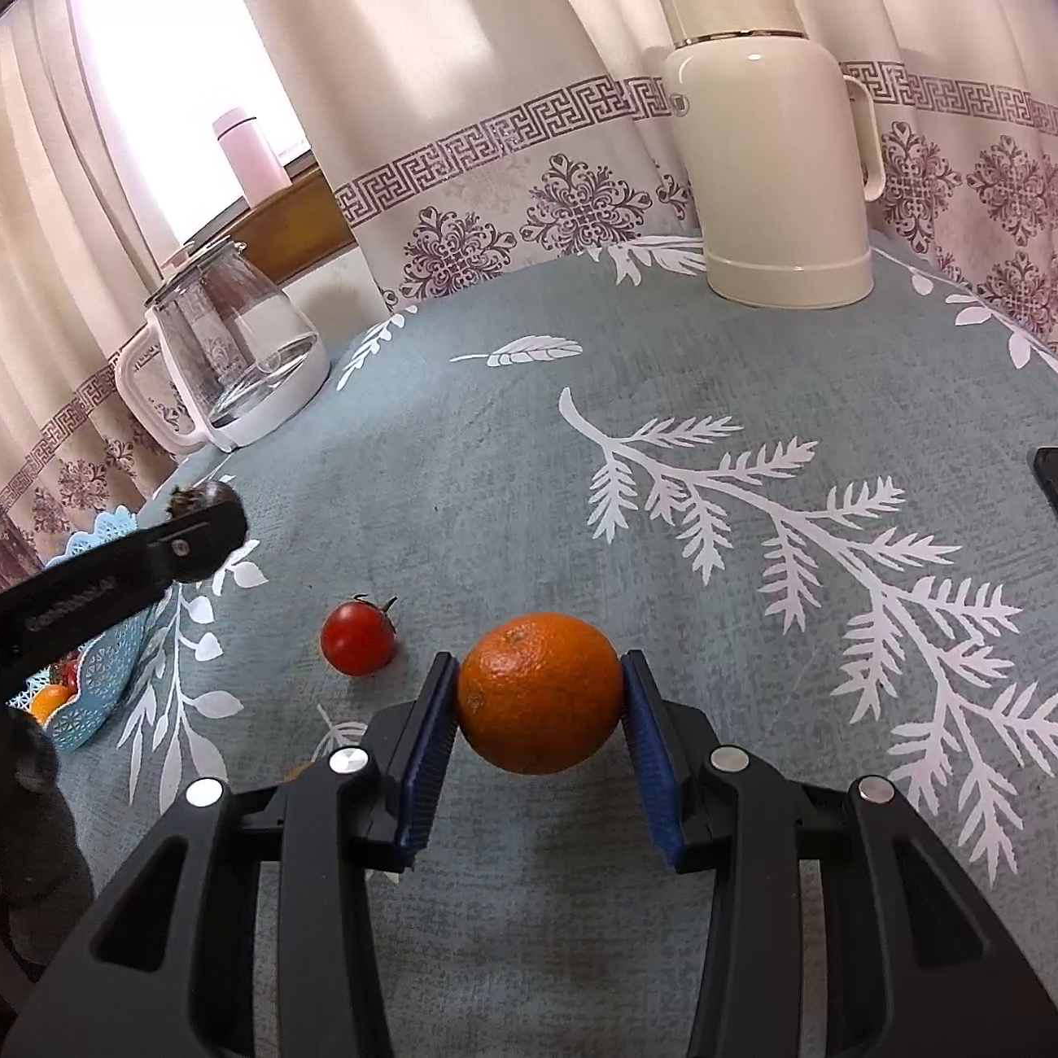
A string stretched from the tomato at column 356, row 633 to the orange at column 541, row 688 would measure 9.6 cm.
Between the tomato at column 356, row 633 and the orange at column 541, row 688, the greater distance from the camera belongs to the tomato.
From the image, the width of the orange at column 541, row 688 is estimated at 3.6 cm.
